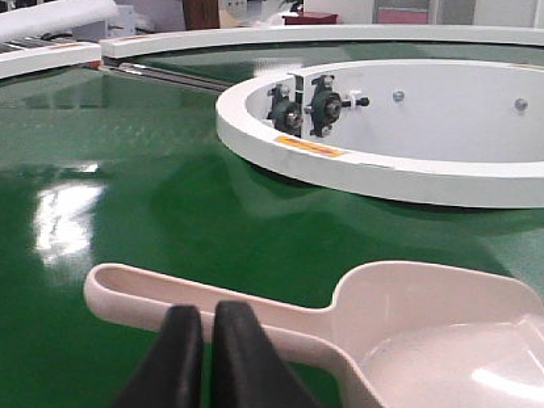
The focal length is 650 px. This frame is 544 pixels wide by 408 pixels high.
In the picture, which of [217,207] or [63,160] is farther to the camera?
[63,160]

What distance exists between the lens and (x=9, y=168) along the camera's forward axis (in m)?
0.718

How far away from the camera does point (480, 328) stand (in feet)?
1.472

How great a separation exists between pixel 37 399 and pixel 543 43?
1547 millimetres

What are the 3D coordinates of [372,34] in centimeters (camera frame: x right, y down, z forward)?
(25.8, -44.1, 171.5)

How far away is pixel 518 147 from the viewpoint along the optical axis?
1132 millimetres

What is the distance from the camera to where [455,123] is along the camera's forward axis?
1175 mm

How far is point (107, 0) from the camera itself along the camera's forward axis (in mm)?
1800

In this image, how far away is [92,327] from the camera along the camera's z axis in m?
0.434

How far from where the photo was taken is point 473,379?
1.299 ft

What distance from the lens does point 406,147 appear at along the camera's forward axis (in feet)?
3.888

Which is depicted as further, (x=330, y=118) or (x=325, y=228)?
(x=330, y=118)

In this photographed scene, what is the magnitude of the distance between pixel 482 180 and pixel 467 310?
212 mm

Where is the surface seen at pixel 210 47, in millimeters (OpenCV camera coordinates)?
(-152, -387, 1592)

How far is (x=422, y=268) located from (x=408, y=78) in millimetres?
810

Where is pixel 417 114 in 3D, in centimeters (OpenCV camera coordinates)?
(25.6, -15.9, 118.6)

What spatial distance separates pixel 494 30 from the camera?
1.683 meters

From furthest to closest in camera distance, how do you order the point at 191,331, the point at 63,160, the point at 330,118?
the point at 330,118 > the point at 63,160 > the point at 191,331

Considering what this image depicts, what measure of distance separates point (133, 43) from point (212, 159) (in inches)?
30.41

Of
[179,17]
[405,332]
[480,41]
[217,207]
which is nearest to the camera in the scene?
[405,332]

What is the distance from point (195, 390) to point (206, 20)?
2.008 meters

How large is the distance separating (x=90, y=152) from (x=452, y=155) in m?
0.660

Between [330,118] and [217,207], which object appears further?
[330,118]
